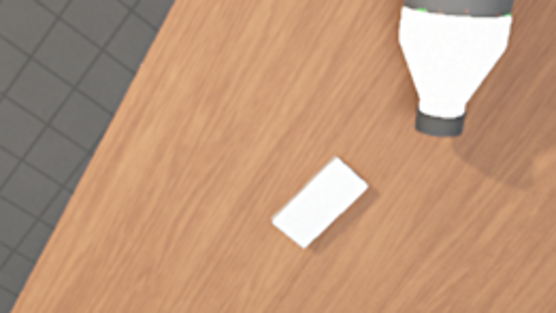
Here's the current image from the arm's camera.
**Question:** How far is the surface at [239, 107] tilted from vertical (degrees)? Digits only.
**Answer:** 90

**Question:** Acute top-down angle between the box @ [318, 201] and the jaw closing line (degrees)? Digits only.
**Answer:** 45

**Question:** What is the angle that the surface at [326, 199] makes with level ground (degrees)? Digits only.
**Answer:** 0

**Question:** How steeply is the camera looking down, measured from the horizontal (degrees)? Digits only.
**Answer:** 68

